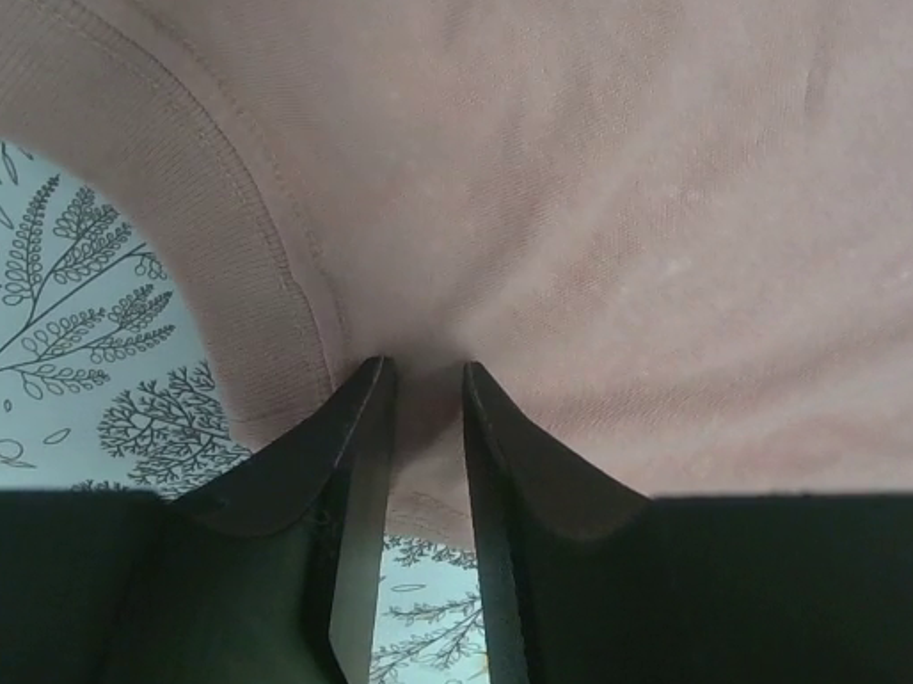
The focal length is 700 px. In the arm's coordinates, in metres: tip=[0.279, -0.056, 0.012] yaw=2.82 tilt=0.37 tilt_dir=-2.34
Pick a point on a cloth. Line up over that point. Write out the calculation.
Cloth: pixel (638, 132)
Going straight down, the gripper lands at: (421, 371)
Offset right in the image ≈ 0.041 m
Offset up in the image ≈ 0.051 m
Image right, in the arm's axes = (cos(yaw), sin(yaw)) = (cos(2.82), sin(2.82)) = (-0.949, 0.316)
Image up, in the arm's axes = (-sin(yaw), cos(yaw)) = (-0.316, -0.949)
Move = offset right × image right + offset up × image up = 0.041 × (-0.949, 0.316) + 0.051 × (-0.316, -0.949) = (-0.055, -0.035) m
New position = tip + move = (0.279, -0.056) + (-0.055, -0.035) = (0.224, -0.091) m
Distance to move = √((-0.055)² + (-0.035)²) = 0.065 m
Lined up to begin with (within 0.02 m)? 0.065 ≥ 0.02, so no
